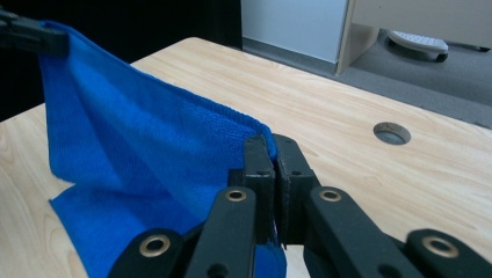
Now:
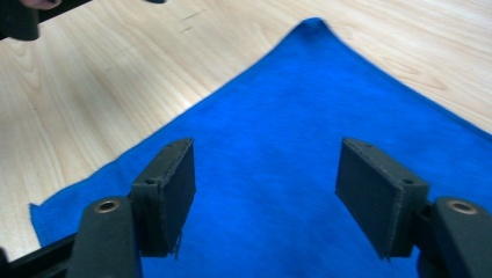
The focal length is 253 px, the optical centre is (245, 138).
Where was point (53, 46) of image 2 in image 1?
[24, 132]
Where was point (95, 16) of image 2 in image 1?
hidden
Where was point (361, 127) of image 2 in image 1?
hidden
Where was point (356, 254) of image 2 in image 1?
hidden
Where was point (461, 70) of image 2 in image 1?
[285, 122]
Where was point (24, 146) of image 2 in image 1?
[0, 200]
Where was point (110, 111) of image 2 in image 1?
hidden
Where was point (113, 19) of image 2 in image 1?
hidden
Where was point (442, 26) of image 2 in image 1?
[280, 98]
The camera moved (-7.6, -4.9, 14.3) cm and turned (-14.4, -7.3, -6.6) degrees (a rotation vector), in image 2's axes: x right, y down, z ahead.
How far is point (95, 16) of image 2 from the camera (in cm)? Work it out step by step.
Match in image 1: hidden, so can't triangulate
Depth ≈ 33.8 cm
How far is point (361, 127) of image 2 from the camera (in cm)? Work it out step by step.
Match in image 1: hidden, so can't triangulate
Depth ≈ 20.1 cm
